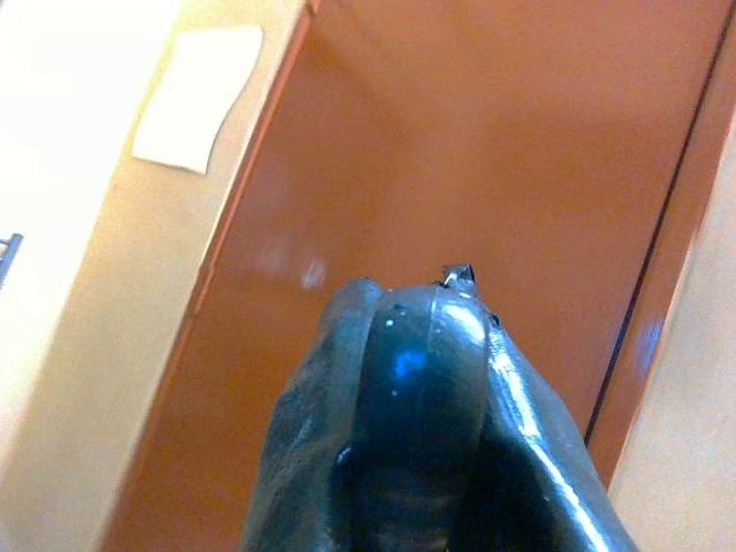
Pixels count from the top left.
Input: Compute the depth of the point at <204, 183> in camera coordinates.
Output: Approximately 0.994 m.
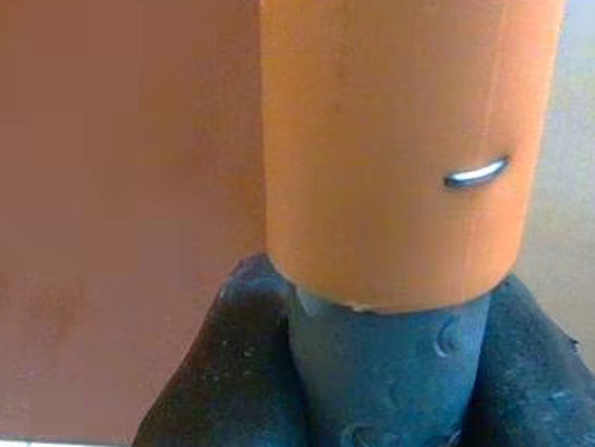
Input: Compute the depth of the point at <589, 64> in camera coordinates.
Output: Approximately 0.605 m.
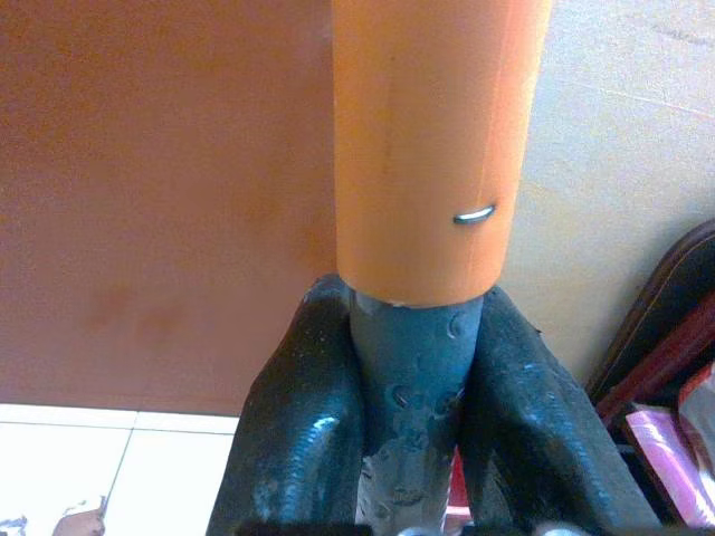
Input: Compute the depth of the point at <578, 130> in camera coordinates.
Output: Approximately 0.584 m.
